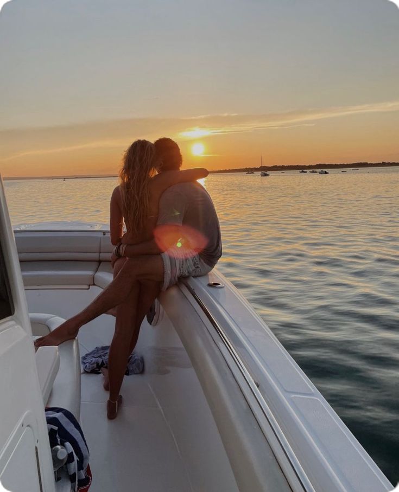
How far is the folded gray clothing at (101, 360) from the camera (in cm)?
256.4
